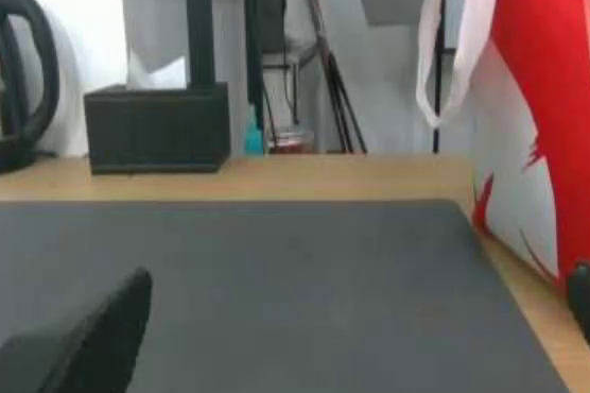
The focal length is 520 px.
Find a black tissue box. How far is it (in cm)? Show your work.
Pixel: (142, 132)
Endpoints: (87, 130), (230, 127)
Apparent span = sqrt((230 - 87)^2 + (130 - 127)^2) = 143 px
Actual span ≈ 21.7 cm
Distance = focal length * actual span / apparent span = 520 * 21.7 / 143 = 78.9 cm
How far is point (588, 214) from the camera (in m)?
0.358
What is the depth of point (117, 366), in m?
0.106
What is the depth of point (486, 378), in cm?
33.9
